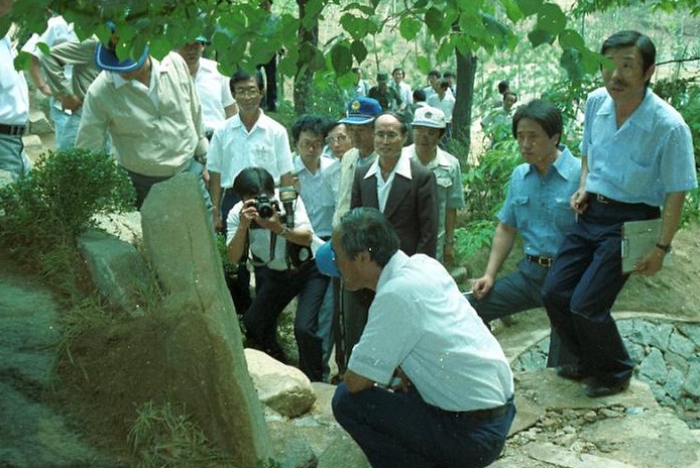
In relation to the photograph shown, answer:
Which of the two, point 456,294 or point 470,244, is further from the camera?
point 470,244

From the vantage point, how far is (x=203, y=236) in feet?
13.7

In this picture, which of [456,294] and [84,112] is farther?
[84,112]

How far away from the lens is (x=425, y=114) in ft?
22.3

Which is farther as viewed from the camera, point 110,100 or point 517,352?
point 517,352

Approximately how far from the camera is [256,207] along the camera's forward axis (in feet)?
19.7

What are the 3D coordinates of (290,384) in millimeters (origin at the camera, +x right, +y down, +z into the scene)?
(-337, 861, 5377)

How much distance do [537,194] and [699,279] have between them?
314 inches

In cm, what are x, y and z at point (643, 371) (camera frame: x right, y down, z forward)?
(352, 165, 1130)

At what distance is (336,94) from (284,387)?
1059cm

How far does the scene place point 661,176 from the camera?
16.3ft

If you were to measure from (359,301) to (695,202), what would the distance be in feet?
9.50

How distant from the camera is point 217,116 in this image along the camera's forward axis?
7912 mm

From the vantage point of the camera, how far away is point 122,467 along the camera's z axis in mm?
3602

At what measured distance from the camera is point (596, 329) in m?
5.23

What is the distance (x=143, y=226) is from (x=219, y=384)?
1030 mm

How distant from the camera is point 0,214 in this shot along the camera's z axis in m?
5.27

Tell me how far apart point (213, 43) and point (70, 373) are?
1.54 m

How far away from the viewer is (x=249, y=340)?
6.99m

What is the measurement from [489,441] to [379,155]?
245 centimetres

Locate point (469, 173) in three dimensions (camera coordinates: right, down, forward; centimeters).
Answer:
(140, -70, 1102)

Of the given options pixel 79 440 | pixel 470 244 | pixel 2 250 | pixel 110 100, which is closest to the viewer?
pixel 79 440

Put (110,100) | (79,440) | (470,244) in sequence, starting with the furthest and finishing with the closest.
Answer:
(470,244), (110,100), (79,440)
